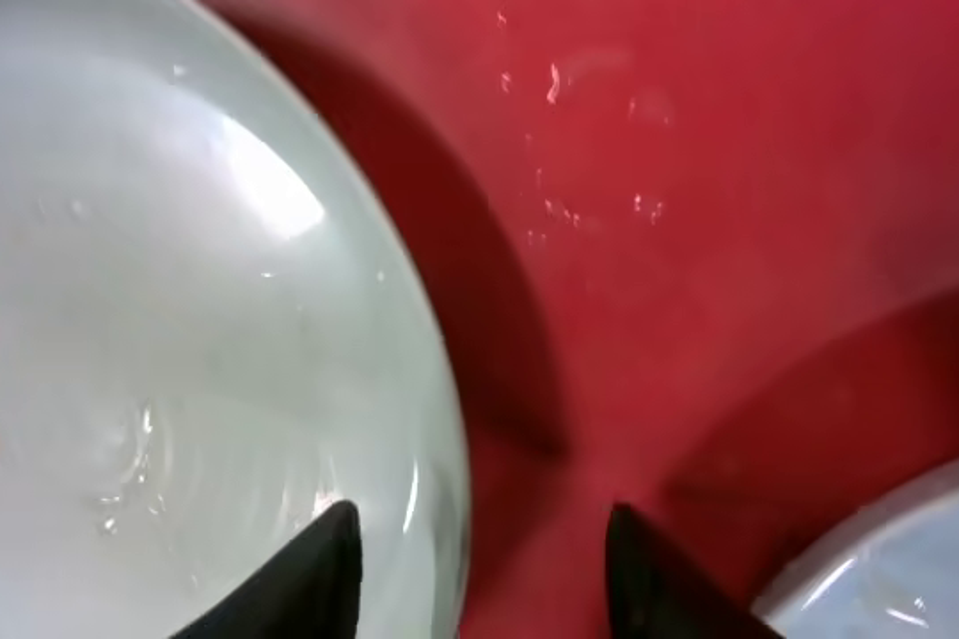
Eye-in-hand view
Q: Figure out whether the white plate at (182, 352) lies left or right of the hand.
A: My answer: left.
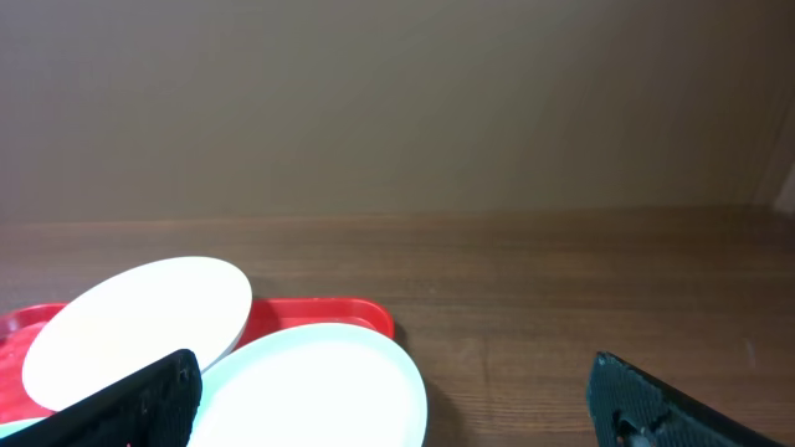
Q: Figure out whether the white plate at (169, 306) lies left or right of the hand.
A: My answer: left.
